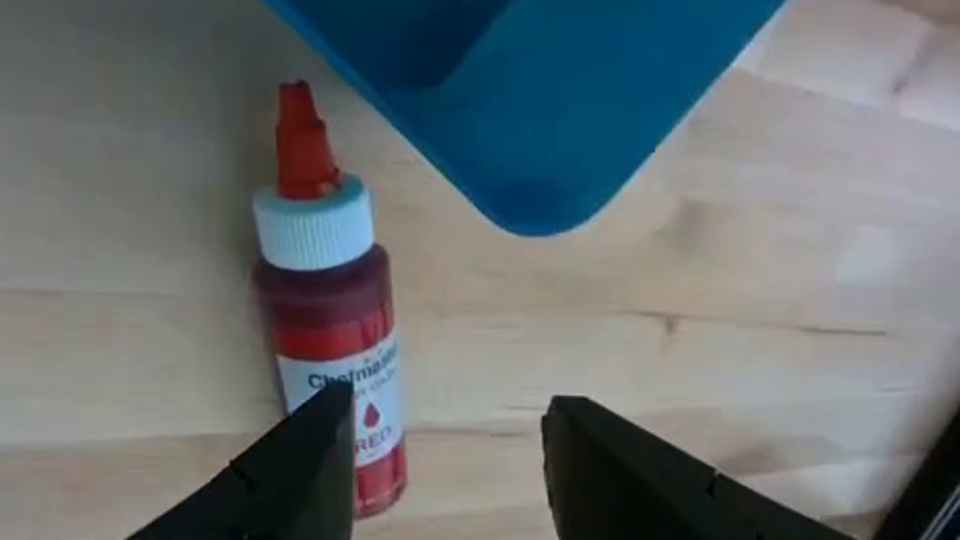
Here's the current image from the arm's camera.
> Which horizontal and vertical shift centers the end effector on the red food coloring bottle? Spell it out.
left by three centimetres, up by one centimetre
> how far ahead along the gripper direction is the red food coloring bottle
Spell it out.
five centimetres
